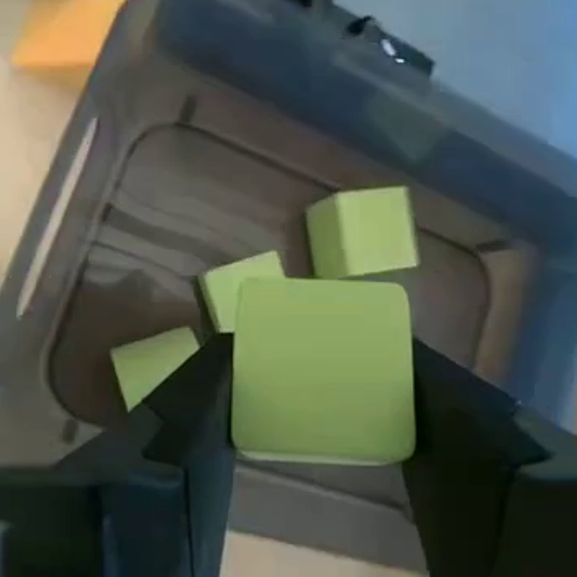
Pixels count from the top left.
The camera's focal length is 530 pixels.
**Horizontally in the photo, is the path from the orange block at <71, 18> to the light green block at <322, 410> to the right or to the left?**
Right

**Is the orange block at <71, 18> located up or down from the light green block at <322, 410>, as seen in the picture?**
Up

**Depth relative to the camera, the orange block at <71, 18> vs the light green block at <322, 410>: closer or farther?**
Farther

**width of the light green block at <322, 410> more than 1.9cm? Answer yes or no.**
Yes

